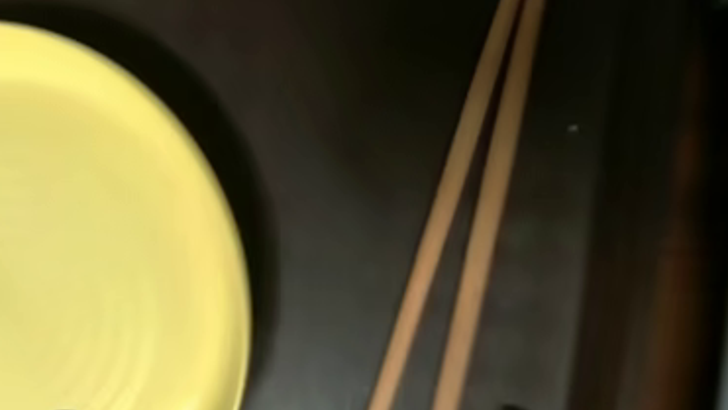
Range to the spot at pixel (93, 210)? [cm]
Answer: 20.0 centimetres
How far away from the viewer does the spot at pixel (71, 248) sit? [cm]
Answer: 20.1 centimetres
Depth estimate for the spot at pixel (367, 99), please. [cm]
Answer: 20.0 centimetres
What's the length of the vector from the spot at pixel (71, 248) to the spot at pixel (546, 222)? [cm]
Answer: 15.1 centimetres
